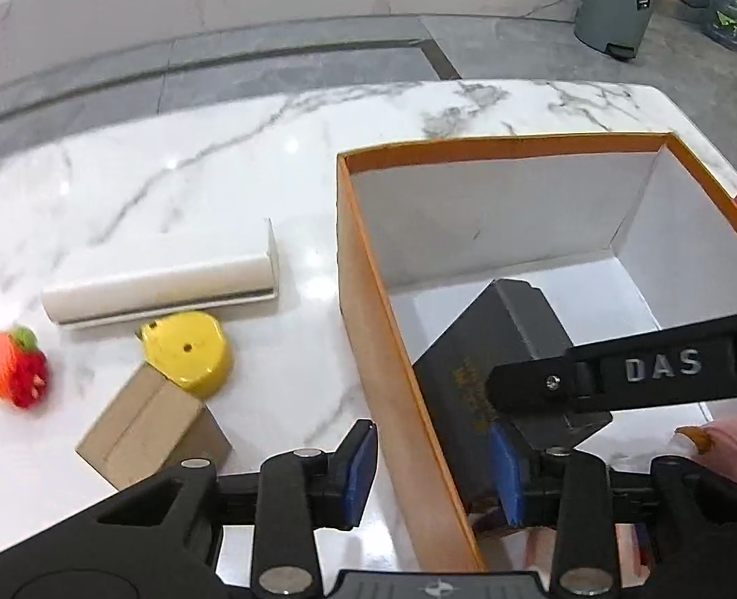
I need to know which of the brown carton located at column 152, row 434 and the marble table located at column 162, row 172 is farther from the camera.
=> The marble table
At what distance from the camera does the yellow toy located at column 190, row 348 appear?
=> Roughly 10.2 inches
Depth reading at the grey bin located at column 619, row 1?
=> Roughly 47.3 inches
In this picture, how far from the camera is the knitted orange-red toy located at column 15, row 369?
=> Roughly 9.2 inches
How far does the camera sit from the white roll located at column 162, row 278?
=> Roughly 10.1 inches
Estimate the depth separation of the point at column 309, row 33 relative to the point at column 231, row 235.
=> Roughly 40.0 inches
Need depth of the point at column 230, row 98 from the camera.
=> Roughly 43.2 inches
which is nearer, the point at column 366, row 48 or the point at column 727, row 226
=> The point at column 727, row 226
